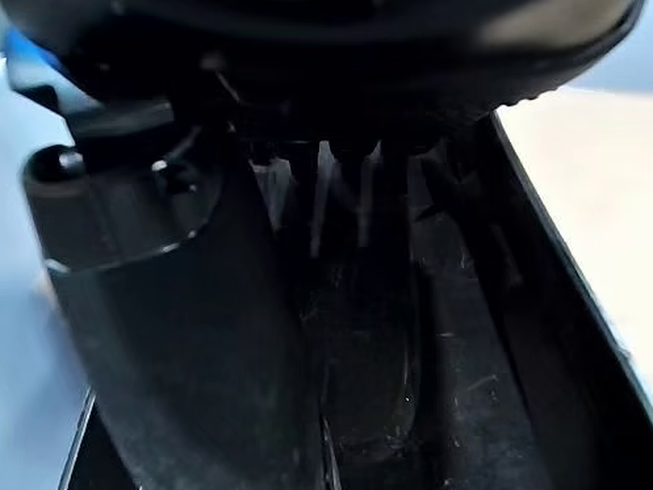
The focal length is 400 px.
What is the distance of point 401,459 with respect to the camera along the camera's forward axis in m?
0.074

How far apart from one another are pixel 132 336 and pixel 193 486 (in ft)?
0.089

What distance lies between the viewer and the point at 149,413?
5.3 centimetres

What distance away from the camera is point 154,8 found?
0.046 m

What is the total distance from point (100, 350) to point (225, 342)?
0.59 inches

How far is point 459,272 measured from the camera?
0.263 ft

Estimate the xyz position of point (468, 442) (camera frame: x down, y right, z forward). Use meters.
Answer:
(0.035, 0.025, 0.072)

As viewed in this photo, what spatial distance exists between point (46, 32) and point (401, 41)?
4.6cm

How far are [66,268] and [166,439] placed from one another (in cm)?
2.7

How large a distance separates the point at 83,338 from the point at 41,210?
1.6 cm

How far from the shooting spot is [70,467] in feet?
0.213

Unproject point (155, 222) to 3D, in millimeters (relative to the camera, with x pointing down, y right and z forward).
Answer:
(-3, -20, 47)

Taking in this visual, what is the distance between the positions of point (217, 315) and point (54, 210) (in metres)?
0.022

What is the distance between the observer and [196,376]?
0.172 feet

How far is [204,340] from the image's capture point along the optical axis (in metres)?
0.052

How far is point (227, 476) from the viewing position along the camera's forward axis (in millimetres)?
59

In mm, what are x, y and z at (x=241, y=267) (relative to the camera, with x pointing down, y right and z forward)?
(3, -11, 53)

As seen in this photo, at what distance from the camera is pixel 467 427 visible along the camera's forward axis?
7.2cm
